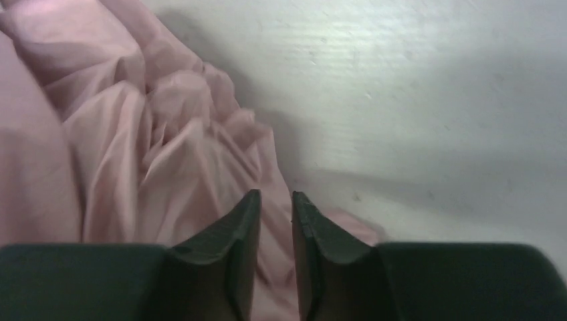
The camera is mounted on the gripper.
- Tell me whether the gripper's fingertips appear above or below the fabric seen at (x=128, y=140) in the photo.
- The gripper's fingertips appear below the fabric seen at (x=128, y=140) in the photo.
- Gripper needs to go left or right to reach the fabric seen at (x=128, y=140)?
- Left, as far as I can tell.
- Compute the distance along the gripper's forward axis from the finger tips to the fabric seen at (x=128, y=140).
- Roughly 2.7 centimeters.
